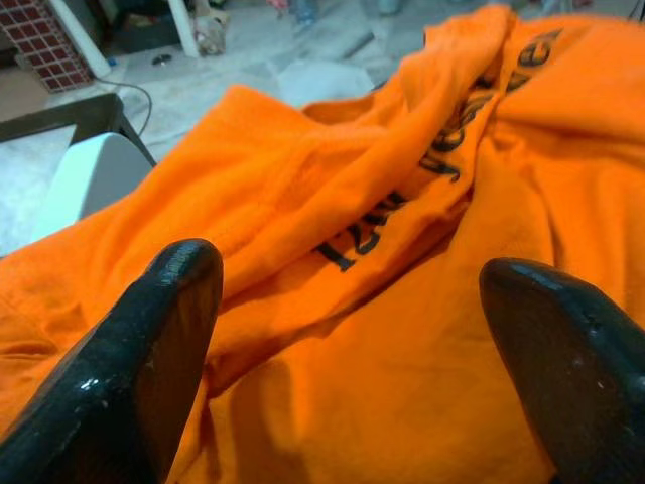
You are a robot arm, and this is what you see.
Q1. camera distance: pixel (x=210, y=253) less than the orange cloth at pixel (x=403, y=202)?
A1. yes

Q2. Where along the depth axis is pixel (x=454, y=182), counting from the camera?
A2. 14.3 centimeters

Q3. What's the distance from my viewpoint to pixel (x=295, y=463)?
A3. 10.1 centimeters

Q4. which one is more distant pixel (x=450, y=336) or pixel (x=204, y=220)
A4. pixel (x=204, y=220)

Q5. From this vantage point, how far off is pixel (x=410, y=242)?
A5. 13.1 centimeters

